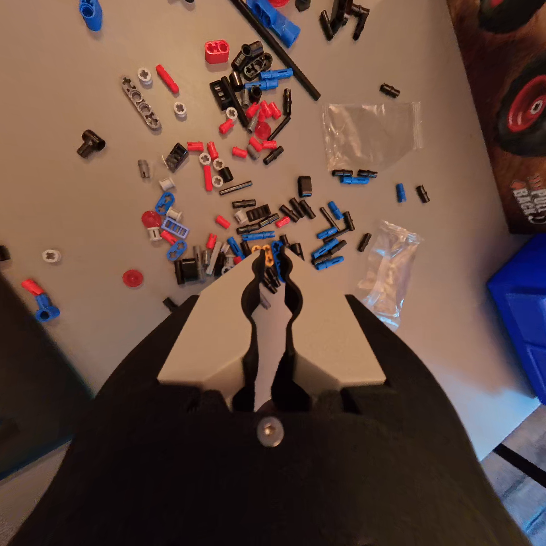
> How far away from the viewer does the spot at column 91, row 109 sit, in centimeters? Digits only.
13.5
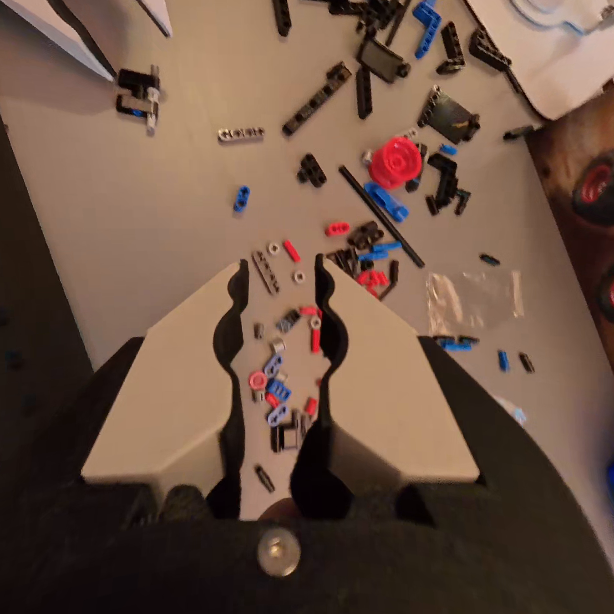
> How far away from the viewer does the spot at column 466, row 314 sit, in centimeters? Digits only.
29.2
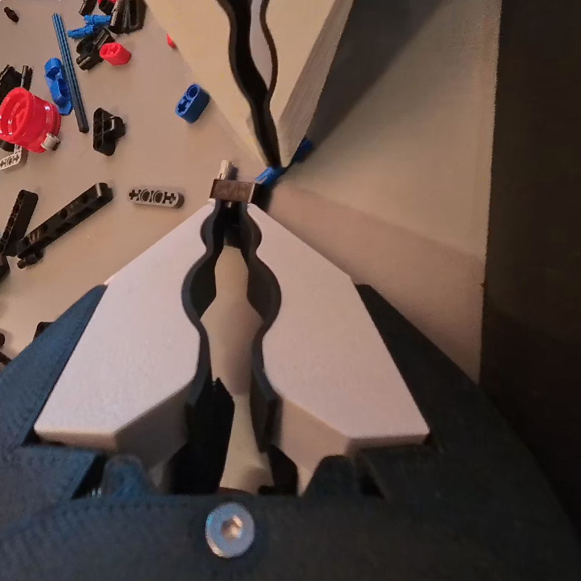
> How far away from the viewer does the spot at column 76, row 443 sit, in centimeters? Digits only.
6.1
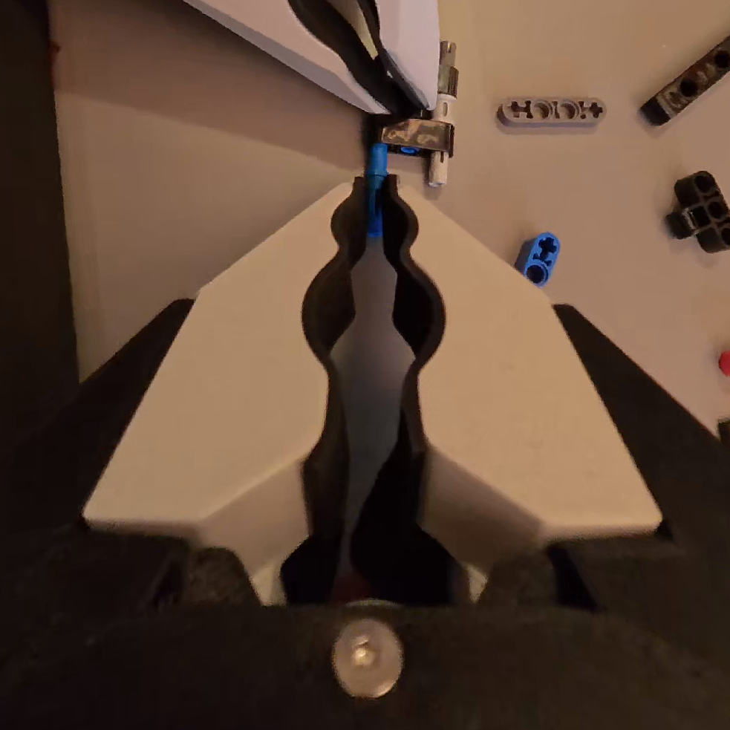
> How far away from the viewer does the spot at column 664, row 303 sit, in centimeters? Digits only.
16.5
